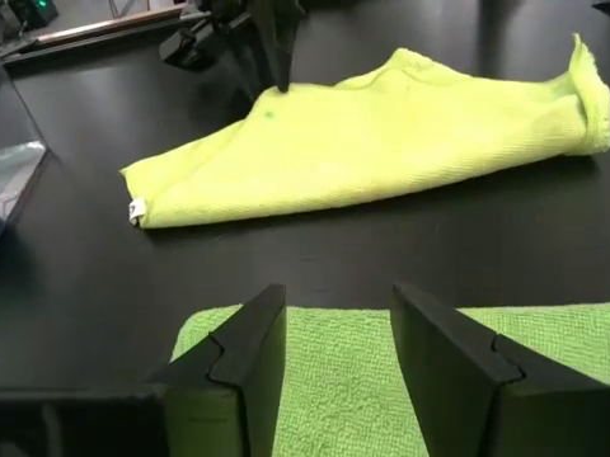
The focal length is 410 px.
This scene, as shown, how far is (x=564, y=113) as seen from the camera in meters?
0.248

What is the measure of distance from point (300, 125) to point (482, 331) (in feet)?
0.904

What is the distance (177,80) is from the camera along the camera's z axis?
452 mm

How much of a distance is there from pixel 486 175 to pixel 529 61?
16.1 centimetres

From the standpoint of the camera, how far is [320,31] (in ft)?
1.571

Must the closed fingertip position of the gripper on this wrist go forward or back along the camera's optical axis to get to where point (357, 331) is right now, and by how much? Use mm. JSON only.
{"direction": "forward", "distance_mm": 76}

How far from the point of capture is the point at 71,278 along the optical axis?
26.3cm

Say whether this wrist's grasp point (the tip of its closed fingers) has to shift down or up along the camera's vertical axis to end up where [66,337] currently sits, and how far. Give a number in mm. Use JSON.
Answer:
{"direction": "down", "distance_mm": 41}

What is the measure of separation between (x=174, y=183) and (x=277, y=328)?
0.772ft

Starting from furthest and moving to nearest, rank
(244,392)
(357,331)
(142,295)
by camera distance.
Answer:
(142,295) > (357,331) > (244,392)

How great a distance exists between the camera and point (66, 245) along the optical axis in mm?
287

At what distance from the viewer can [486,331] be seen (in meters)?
0.076

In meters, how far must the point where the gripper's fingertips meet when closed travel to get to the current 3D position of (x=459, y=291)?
0.118

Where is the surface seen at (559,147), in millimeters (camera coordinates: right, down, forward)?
(156, -49, 251)

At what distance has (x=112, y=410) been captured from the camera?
35 millimetres

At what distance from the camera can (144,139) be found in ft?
1.225

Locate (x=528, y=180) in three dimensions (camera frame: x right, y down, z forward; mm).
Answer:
(136, -29, 250)

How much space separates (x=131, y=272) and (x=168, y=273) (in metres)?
0.026

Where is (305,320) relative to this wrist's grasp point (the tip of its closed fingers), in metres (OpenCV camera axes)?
(-0.009, 0.023, 0.082)

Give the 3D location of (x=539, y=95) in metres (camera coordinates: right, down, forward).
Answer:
(0.165, -0.093, 0.288)

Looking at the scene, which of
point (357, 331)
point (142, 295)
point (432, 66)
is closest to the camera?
point (357, 331)

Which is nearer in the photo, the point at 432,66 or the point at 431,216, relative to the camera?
the point at 431,216

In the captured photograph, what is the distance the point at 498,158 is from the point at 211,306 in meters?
0.194

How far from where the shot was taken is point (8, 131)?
39.9cm

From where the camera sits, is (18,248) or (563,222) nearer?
(563,222)

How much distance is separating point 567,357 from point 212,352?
0.150 metres

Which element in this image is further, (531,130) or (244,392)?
(531,130)
